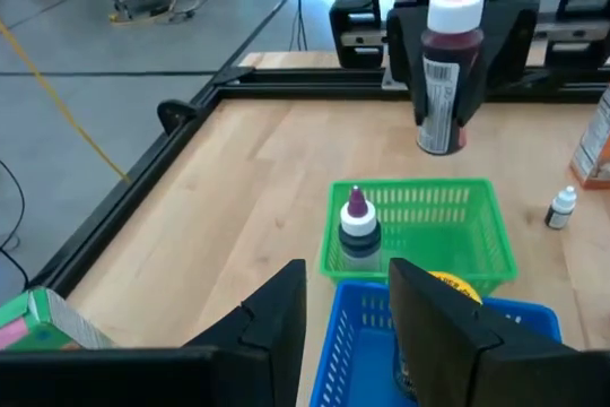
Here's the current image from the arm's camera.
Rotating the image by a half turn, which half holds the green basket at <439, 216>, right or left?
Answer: left
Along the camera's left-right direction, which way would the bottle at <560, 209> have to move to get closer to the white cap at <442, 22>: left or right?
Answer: left
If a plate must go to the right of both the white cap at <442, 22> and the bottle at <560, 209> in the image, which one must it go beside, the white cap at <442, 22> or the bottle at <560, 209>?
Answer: the bottle
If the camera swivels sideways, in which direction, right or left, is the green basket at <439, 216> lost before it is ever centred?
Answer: left
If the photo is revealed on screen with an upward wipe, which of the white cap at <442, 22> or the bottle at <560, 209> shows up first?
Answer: the bottle
